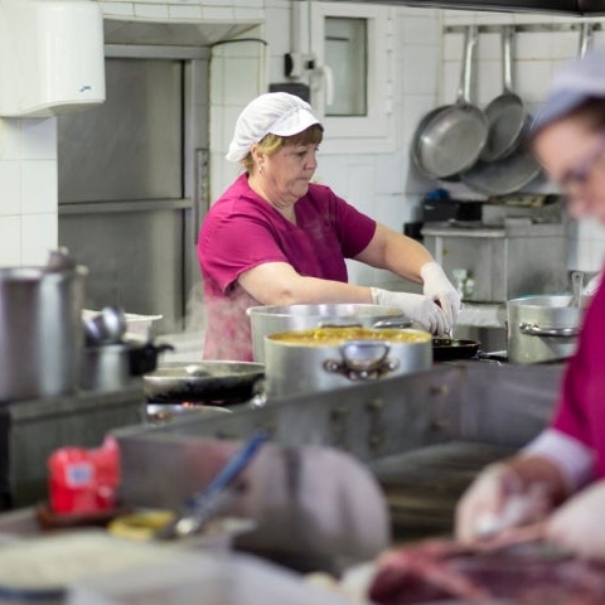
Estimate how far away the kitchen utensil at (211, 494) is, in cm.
225.5
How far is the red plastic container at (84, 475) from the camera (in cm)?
242.4
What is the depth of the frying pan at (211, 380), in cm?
347.9
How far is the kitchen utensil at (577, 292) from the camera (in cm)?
490.0
